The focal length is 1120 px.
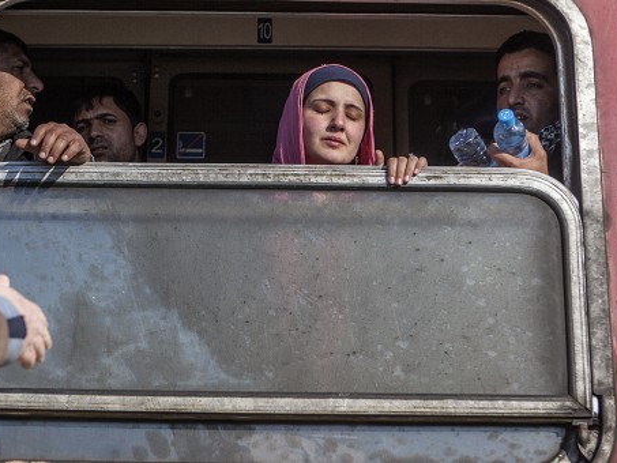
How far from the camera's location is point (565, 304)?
2170 millimetres

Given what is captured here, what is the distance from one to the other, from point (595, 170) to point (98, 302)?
1.01 meters

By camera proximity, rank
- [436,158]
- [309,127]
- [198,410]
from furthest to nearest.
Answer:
[436,158] > [309,127] > [198,410]

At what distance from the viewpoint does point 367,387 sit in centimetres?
212

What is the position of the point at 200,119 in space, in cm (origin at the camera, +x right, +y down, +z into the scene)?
(-34, -36, 356)

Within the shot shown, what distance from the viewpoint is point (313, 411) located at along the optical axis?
2075 mm

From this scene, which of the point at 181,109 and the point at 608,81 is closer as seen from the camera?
the point at 608,81

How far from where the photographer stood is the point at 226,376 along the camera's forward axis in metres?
2.11

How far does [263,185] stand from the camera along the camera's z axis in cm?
222

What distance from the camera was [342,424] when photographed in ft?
6.86

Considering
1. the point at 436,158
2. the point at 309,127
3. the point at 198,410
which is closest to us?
the point at 198,410

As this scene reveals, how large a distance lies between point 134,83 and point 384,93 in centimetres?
80

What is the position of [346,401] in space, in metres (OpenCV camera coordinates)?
(0.07, 0.32, 2.09)

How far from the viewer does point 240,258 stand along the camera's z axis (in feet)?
7.18

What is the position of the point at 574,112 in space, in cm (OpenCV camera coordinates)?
(54, -24, 230)

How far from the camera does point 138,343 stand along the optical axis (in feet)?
6.98

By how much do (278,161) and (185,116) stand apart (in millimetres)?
787

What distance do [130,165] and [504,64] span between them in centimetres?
114

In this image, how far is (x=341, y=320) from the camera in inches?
84.5

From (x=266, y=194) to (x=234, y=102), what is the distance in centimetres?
136

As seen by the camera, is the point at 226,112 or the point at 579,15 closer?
the point at 579,15

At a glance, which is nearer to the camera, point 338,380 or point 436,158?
point 338,380

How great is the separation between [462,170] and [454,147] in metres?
0.50
